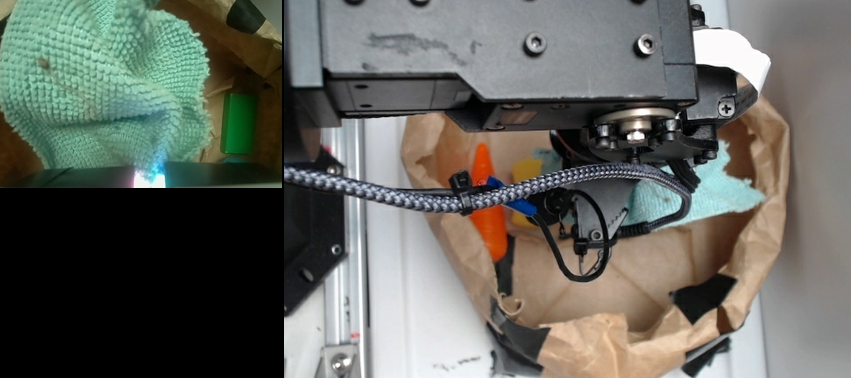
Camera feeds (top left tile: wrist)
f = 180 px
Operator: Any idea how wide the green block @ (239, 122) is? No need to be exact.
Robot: 0.03 metres
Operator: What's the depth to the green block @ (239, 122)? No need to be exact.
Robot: 0.18 metres
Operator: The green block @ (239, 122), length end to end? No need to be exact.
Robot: 0.06 metres
